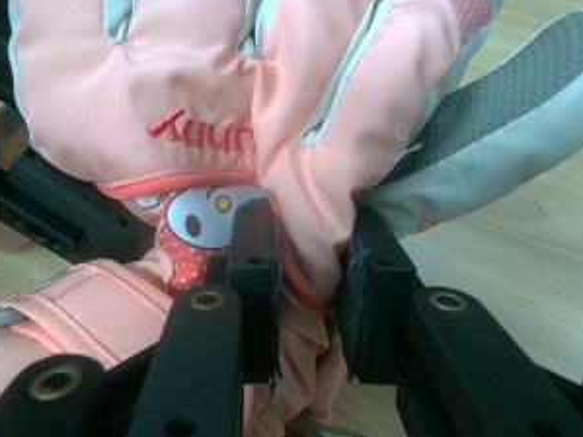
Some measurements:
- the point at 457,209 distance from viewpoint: 0.098m
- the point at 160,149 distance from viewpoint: 0.092m
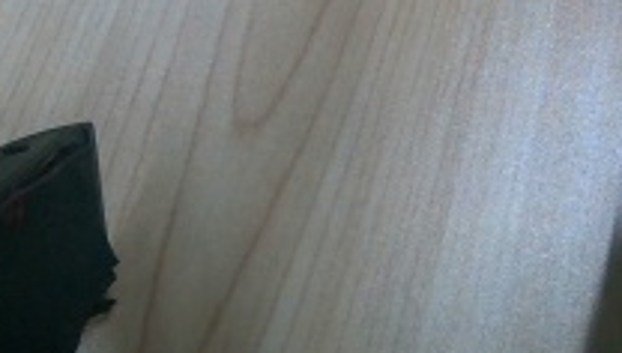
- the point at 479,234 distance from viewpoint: 0.103m
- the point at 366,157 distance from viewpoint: 0.107m
